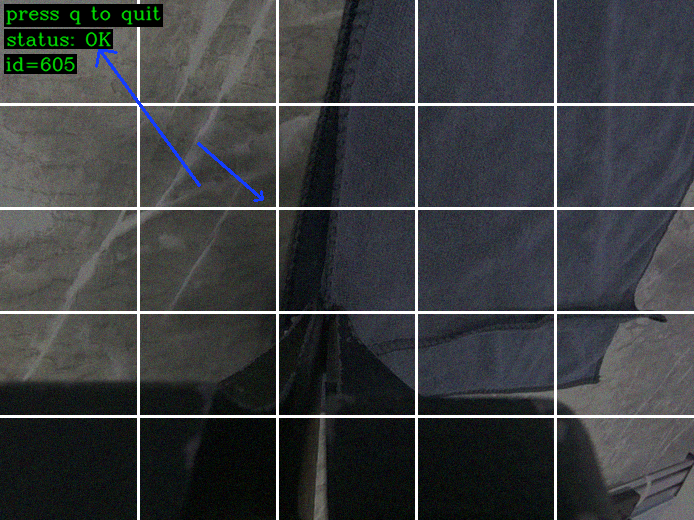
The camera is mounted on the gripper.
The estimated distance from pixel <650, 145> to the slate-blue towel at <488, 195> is 129 mm.
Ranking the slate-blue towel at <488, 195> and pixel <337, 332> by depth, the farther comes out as the slate-blue towel at <488, 195>.
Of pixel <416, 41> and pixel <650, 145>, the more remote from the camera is pixel <650, 145>.
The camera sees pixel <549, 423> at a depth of 32 mm.
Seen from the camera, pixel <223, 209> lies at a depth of 151 mm.
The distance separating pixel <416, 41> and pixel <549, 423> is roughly 157 mm.
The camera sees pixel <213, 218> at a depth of 150 mm.
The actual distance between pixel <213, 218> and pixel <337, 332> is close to 67 mm.
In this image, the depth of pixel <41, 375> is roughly 140 mm.
